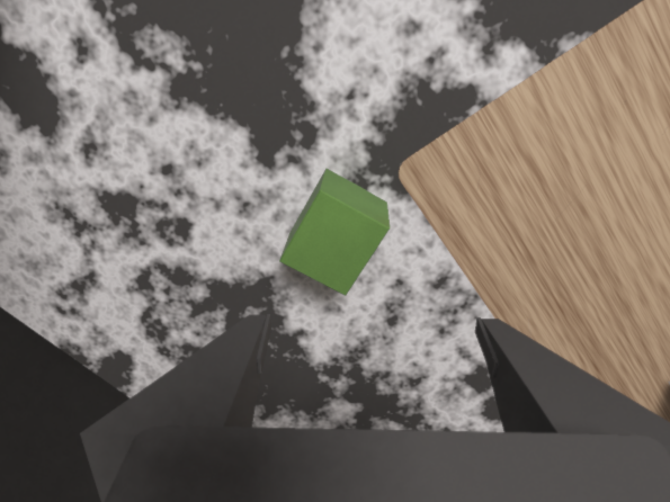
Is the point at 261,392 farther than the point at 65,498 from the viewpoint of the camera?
No

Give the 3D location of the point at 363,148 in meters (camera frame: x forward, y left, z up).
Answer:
(0.293, -0.016, 0.059)

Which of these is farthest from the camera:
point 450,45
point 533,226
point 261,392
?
point 261,392

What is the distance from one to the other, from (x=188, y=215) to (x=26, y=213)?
0.104m

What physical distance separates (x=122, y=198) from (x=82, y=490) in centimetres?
37.6

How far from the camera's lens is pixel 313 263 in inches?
10.85

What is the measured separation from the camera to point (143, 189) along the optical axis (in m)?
0.311

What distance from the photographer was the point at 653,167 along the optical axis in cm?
28.7

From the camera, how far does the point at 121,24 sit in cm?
27.3

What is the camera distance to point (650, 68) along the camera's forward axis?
10.48 inches

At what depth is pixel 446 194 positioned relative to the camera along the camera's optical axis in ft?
0.984

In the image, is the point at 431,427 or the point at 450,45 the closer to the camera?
the point at 450,45

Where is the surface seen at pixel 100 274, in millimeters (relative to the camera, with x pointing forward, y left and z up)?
(337, 155, -15)

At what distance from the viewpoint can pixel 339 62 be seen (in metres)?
0.275

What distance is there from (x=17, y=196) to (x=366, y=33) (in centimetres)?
23.4

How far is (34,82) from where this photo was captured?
28.9cm

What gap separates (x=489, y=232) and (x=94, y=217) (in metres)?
0.245

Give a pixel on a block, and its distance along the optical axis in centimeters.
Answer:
(337, 232), 26.7 centimeters
